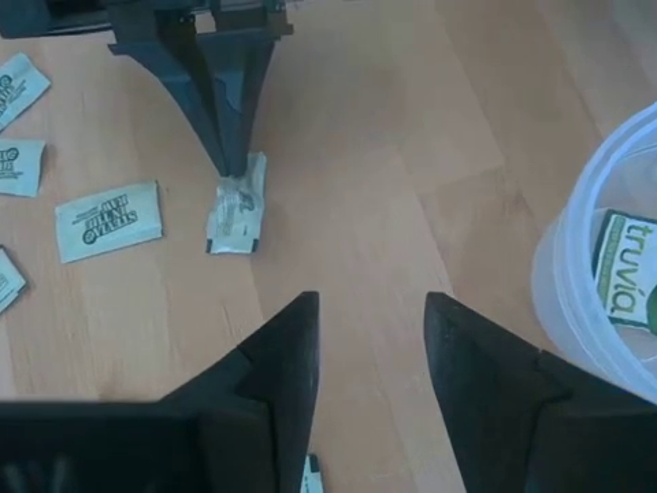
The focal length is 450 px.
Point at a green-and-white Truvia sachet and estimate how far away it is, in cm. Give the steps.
Location: (645, 269)
Edge pixels: (628, 326), (654, 219)
Size in the image = sqrt((654 - 628)^2 + (326 - 219)^2) = 110 px
True size: about 5.0 cm
Depth = focal length * true size / size in the image = 450 * 5.0 / 110 = 20.5 cm
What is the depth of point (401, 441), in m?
0.20
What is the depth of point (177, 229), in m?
0.24
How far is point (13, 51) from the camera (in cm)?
28.6
